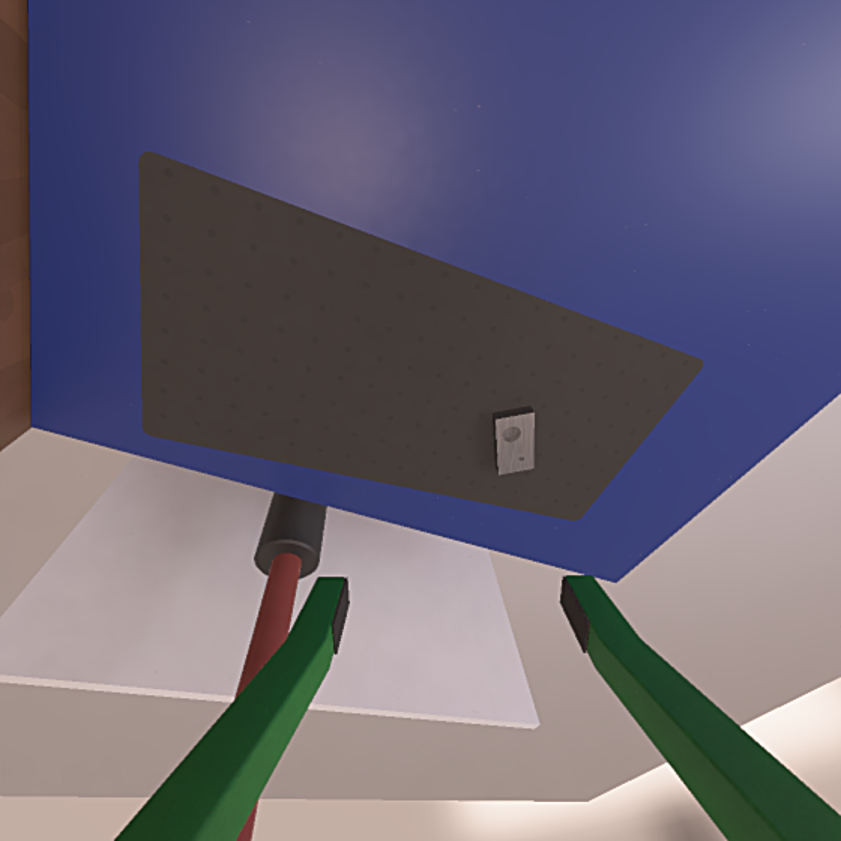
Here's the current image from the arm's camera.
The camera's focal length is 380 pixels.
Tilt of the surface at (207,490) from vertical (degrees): 0
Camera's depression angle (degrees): 56
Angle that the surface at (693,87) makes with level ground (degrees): 0
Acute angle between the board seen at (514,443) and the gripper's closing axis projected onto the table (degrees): 82
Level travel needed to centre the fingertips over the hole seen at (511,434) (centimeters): 19.8
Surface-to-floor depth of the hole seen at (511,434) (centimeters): 0.9
